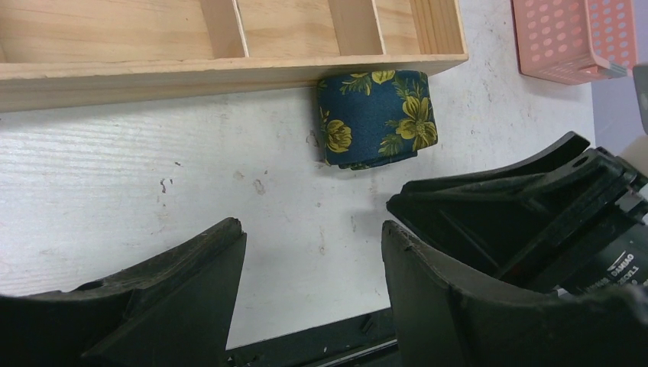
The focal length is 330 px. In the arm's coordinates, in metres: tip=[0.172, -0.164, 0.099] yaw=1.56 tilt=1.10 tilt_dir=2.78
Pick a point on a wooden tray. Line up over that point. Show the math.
Wooden tray: at (93, 51)
Spot straight below the gripper: (238, 223)
Error right in the picture ≈ -0.089 m
Error up in the picture ≈ 0.095 m
Picture right, in the arm's axes = (cos(yaw), sin(yaw)) = (cos(1.56), sin(1.56)) = (0.011, 1.000)
Picture up, in the arm's axes = (-sin(yaw), cos(yaw)) = (-1.000, 0.011)
Move = error right × picture right + error up × picture up = -0.089 × (0.011, 1.000) + 0.095 × (-1.000, 0.011) = (-0.096, -0.088) m
New position = tip + move = (0.172, -0.164) + (-0.096, -0.088) = (0.076, -0.252) m
Length of the move = √((-0.096)² + (-0.088)²) = 0.130 m
Lined up before moving (within 0.02 m)? 0.130 ≥ 0.02, so no
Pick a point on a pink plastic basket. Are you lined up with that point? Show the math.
Pink plastic basket: at (577, 34)
Spot straight below the gripper: (238, 223)
Error right in the picture ≈ 0.387 m
Error up in the picture ≈ 0.231 m
Picture right, in the arm's axes = (cos(yaw), sin(yaw)) = (cos(1.56), sin(1.56)) = (0.011, 1.000)
Picture up, in the arm's axes = (-sin(yaw), cos(yaw)) = (-1.000, 0.011)
Move = error right × picture right + error up × picture up = 0.387 × (0.011, 1.000) + 0.231 × (-1.000, 0.011) = (-0.227, 0.390) m
New position = tip + move = (0.172, -0.164) + (-0.227, 0.390) = (-0.055, 0.226) m
Length of the move = √((-0.227)² + 0.390²) = 0.451 m
Lined up (within 0.02 m)? 0.451 ≥ 0.02, so no
